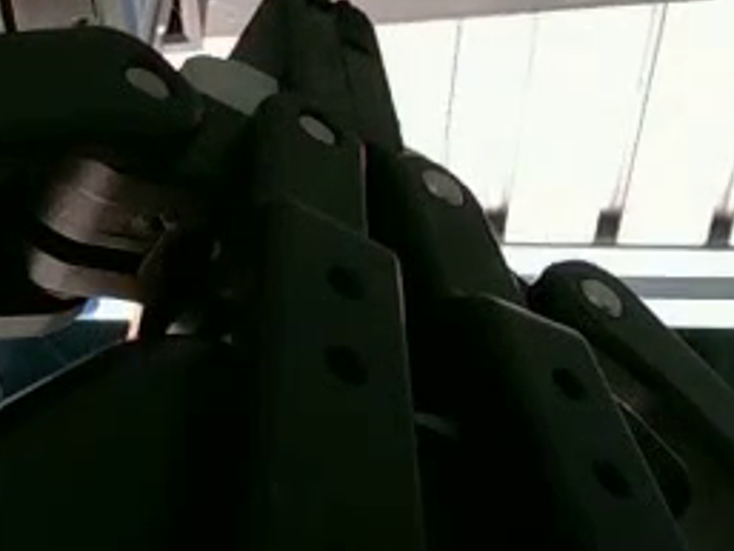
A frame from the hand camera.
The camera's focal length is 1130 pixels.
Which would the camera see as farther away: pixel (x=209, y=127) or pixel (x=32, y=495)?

Pixel (x=209, y=127)

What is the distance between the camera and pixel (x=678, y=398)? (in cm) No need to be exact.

Approx. 11 centimetres

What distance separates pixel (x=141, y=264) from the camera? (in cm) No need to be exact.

Approx. 11 centimetres

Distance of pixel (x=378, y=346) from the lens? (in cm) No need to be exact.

Approx. 9 centimetres

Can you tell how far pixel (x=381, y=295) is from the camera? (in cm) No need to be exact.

Approx. 10 centimetres

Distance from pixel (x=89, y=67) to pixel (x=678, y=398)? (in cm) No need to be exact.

Approx. 6 centimetres

